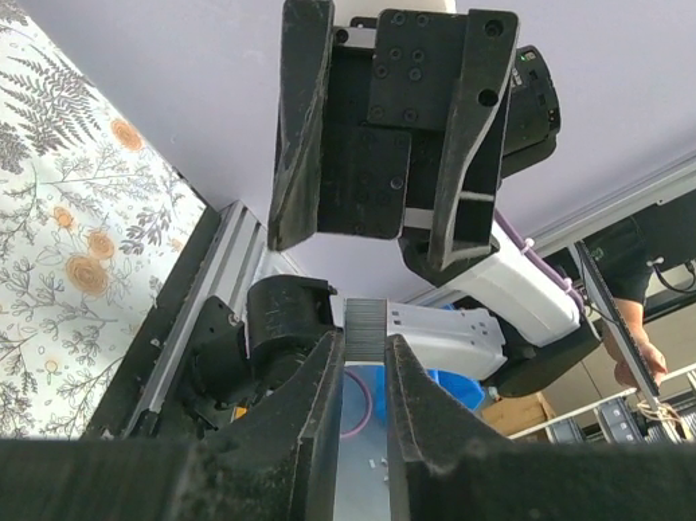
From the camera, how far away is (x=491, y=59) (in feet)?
0.685

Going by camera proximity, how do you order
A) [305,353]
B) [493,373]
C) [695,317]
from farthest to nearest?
[695,317], [493,373], [305,353]

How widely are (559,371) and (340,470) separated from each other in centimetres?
29.4

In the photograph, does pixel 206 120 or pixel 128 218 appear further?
pixel 206 120

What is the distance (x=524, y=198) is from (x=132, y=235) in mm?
526

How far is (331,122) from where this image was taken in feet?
0.790

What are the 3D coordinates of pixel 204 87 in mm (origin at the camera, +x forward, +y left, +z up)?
(675, 180, 218)

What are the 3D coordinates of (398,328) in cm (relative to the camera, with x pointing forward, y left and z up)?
(47.6, -4.6, -6.2)

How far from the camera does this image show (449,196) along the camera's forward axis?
173 mm

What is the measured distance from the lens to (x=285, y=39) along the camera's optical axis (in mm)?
222

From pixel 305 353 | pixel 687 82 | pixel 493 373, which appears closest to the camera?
pixel 305 353

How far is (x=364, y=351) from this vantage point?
149 millimetres

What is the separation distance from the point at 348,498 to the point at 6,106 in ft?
1.778

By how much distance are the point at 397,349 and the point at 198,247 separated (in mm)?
542

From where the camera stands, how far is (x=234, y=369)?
47.4 cm

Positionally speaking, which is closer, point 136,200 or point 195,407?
point 195,407

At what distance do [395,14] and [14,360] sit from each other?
33.8 cm

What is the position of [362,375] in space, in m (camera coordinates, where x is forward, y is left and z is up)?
(0.818, -0.023, -0.181)

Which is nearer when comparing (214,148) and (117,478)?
(117,478)

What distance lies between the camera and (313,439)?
0.247ft

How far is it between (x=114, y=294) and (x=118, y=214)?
9.8 cm

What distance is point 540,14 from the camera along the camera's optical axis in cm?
61.3

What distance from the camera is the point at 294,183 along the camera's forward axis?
7.10 inches
